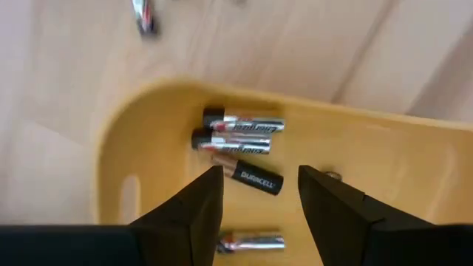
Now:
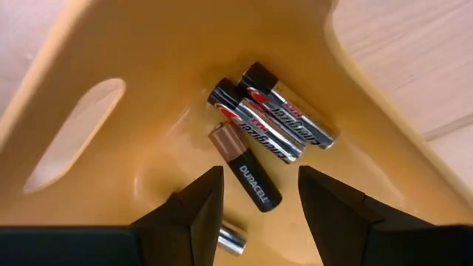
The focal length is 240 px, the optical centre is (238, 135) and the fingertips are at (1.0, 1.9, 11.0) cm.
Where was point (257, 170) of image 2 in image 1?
[253, 169]
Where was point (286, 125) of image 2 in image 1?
[248, 131]
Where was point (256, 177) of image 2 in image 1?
[256, 174]
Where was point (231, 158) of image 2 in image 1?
[232, 173]
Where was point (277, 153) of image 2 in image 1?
[256, 151]
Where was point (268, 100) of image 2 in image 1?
[226, 123]
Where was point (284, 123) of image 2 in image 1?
[246, 131]
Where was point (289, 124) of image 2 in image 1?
[249, 129]
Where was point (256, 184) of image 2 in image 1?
[259, 178]
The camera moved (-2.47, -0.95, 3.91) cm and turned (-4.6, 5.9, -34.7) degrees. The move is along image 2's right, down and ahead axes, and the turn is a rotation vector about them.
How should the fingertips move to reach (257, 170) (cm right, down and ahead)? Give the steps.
Same point in image 1: (253, 169)
Lens distortion: small
Corrected for the turn = (253, 169) rotated by (4.6, -5.9, 34.7) degrees = (213, 146)
Disparity in x = 213 - 257 = -44 px
Pixels from centre = 213 - 238 = -25 px
Depth = (focal length * move right - pixels from centre * move ahead) / disparity = (240 * (-2.47) - (-25) * 3.91) / (-44) = (-592.8 - (-97.75)) / (-44) = -495.05 / (-44) = 11.3 cm
Right of the camera = (x - centre x) * depth / focal length = (257 - 238) * 11.3 / 240 = 0.9 cm
Down from the camera = (y - centre y) * depth / focal length = (170 - 135) * 11.3 / 240 = 1.6 cm
From the fingertips = (right, down, depth) - fingertips = (0.9, 1.6, 11.3) - (1.0, 1.9, 11.0) = (-0.1, -0.3, 0.3) cm
If I closed now, would that point be between the fingertips? yes
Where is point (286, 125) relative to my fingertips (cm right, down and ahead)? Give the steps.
Same point in image 1: (248, 131)
Lens distortion: small
Corrected for the turn = (248, 131) rotated by (4.6, -5.9, 34.7) degrees = (231, 112)
Disparity in x = 231 - 286 = -55 px
Pixels from centre = 231 - 238 = -7 px
Depth = (focal length * move right - pixels from centre * move ahead) / disparity = (240 * (-2.47) - (-7) * 3.91) / (-55) = (-592.8 - (-27.37)) / (-55) = -565.43 / (-55) = 10.3 cm
Right of the camera = (x - centre x) * depth / focal length = (286 - 238) * 10.3 / 240 = 2.1 cm
Down from the camera = (y - centre y) * depth / focal length = (125 - 135) * 10.3 / 240 = -0.4 cm
From the fingertips = (right, down, depth) - fingertips = (2.1, -0.4, 10.3) - (1.0, 1.9, 11.0) = (1.1, -2.3, -0.7) cm
If I closed now, would that point be between the fingertips? no
